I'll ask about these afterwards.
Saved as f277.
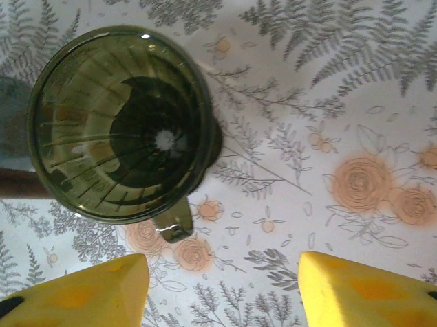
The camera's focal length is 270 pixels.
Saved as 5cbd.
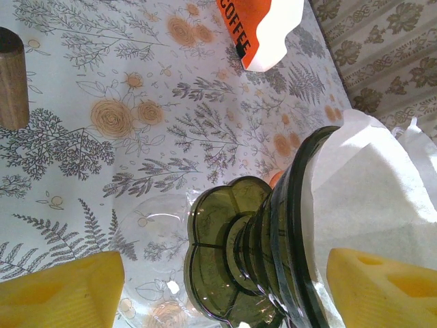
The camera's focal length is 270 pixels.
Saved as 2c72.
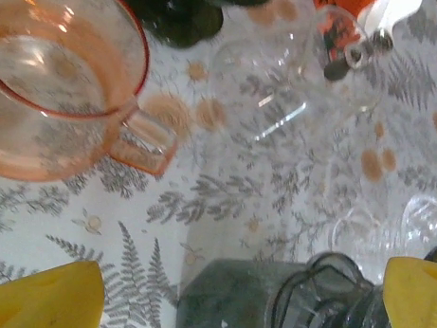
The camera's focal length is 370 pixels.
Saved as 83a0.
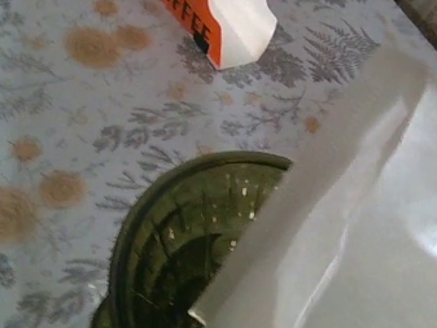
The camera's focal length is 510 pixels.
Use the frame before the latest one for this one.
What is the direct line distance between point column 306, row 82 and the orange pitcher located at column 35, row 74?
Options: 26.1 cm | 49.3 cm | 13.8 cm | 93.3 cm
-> 26.1 cm
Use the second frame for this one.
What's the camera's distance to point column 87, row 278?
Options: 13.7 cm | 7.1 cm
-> 7.1 cm
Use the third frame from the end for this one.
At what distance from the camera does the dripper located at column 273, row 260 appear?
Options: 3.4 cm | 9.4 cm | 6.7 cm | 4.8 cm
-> 9.4 cm
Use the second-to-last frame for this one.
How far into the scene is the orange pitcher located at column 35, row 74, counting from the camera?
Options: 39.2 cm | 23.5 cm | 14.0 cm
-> 23.5 cm
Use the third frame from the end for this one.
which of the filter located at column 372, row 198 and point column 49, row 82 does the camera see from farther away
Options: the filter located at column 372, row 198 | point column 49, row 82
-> point column 49, row 82
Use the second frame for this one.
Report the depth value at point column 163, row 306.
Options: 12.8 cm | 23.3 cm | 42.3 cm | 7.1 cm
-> 23.3 cm
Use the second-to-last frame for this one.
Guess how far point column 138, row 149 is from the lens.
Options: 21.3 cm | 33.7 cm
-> 21.3 cm
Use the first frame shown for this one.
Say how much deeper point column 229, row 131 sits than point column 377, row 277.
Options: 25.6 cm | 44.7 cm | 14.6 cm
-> 14.6 cm
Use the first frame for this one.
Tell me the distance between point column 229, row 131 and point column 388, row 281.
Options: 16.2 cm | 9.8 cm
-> 16.2 cm
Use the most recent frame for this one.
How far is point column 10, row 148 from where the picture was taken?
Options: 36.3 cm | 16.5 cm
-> 36.3 cm
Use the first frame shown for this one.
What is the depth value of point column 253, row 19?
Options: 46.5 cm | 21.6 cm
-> 21.6 cm
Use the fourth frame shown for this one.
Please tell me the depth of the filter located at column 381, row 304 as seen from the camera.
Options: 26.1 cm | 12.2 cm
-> 12.2 cm
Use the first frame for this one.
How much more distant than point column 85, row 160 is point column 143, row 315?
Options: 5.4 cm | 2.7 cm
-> 5.4 cm
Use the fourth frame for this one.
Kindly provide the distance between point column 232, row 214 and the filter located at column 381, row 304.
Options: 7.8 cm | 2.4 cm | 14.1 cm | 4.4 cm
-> 7.8 cm
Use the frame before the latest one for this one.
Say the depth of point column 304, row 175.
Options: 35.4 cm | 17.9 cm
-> 35.4 cm
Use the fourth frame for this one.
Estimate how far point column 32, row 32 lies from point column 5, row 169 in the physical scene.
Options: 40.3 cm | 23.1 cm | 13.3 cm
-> 13.3 cm
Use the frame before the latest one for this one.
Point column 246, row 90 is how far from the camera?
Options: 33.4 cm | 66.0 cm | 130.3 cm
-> 33.4 cm
